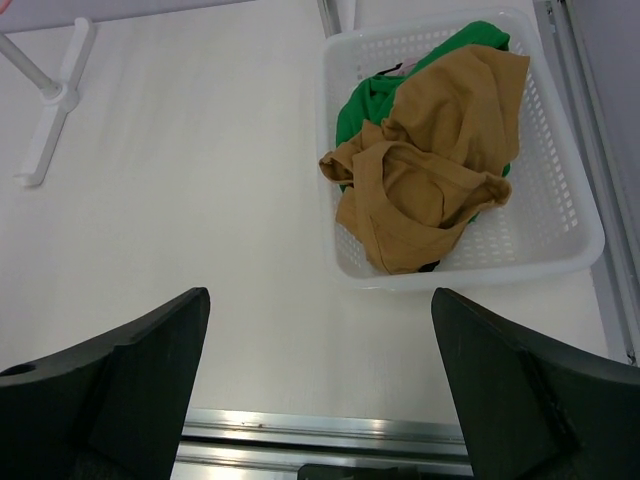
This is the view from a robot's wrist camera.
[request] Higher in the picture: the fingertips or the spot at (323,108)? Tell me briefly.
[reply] The spot at (323,108) is higher in the picture.
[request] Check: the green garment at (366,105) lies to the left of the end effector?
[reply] nope
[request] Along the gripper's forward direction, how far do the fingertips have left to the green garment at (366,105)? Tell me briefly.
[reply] 0.338 meters.
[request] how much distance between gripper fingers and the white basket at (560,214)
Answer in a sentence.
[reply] The fingertips are 0.385 meters from the white basket at (560,214).
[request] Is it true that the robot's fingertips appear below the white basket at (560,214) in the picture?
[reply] Yep.
